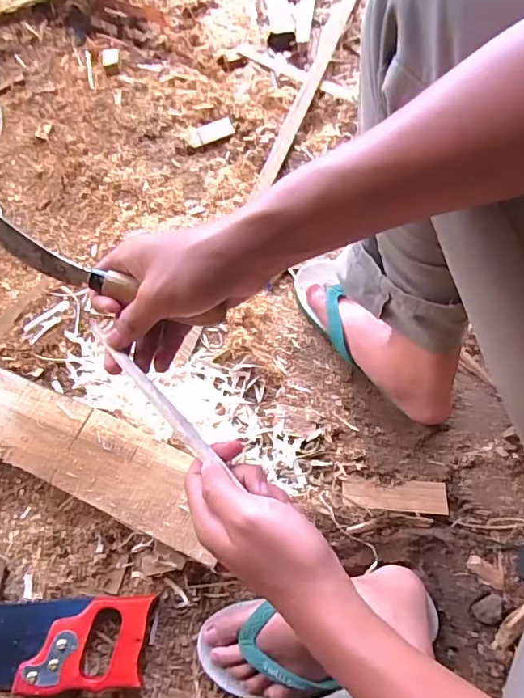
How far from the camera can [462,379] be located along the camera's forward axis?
2.215 feet

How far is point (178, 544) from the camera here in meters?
0.522

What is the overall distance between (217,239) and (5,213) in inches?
22.24

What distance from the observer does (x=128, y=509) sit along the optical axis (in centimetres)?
53.2

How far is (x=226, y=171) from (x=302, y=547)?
607 mm

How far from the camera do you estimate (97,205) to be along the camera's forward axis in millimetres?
720

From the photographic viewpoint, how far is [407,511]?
585 mm

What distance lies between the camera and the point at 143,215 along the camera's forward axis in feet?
2.321

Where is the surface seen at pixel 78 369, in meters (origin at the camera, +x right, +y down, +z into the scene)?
(-0.241, 0.026, 0.632)

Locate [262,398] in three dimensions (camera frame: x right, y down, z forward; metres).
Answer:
(0.000, 0.066, 0.647)

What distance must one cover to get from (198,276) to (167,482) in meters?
0.316

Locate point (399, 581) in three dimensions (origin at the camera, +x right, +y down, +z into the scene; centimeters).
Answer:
(15.0, 25.3, 53.3)

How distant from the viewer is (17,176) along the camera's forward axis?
743mm

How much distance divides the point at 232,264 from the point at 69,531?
424 millimetres

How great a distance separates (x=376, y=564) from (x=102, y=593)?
1.045ft

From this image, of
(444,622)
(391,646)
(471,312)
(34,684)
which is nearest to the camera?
(391,646)

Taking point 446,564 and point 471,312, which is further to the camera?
point 446,564

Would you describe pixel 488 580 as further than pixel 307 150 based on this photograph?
No

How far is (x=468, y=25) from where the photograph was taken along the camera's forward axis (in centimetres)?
32.3

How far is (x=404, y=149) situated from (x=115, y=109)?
62.3 cm

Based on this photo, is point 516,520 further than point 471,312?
Yes

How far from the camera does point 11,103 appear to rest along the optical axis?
0.793 meters

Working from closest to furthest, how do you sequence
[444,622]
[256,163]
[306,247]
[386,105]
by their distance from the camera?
[306,247] < [386,105] < [444,622] < [256,163]
